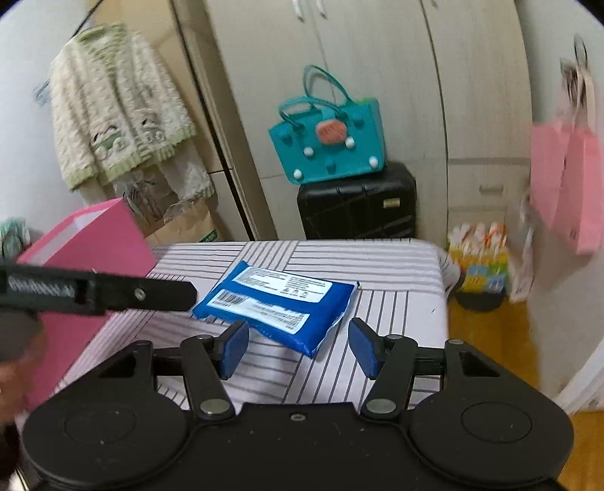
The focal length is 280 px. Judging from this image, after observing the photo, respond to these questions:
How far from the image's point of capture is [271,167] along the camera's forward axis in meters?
1.010

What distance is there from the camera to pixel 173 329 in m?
0.254

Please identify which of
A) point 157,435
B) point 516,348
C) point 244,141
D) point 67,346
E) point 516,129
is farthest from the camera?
point 244,141

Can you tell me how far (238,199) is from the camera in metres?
0.893

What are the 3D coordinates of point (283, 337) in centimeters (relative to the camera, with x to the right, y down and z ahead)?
(-1.0, 5.4, 19.9)

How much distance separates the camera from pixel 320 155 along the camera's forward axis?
766 millimetres

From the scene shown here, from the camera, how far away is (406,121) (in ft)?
2.573

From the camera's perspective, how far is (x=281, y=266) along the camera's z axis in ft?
0.987

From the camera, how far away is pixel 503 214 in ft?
2.783

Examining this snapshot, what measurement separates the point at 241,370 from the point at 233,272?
0.106 m

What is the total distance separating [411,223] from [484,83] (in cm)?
54.8

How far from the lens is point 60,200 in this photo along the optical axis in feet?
3.555

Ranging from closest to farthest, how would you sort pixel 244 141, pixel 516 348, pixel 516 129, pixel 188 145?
1. pixel 516 129
2. pixel 516 348
3. pixel 188 145
4. pixel 244 141

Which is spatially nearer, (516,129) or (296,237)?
(516,129)

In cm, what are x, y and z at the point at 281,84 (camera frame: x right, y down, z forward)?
(-5.2, -59.7, 80.8)

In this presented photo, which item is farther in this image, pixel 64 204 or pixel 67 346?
pixel 64 204

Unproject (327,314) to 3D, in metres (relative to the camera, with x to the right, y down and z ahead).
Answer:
(0.023, 0.039, 0.208)

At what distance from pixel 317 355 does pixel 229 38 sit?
40.44 inches

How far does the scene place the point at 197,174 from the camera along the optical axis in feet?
3.878

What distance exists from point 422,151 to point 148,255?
0.865 meters

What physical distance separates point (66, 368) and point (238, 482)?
33.1 centimetres

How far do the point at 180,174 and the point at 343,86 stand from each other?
0.786 meters

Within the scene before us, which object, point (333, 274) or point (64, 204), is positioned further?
point (64, 204)
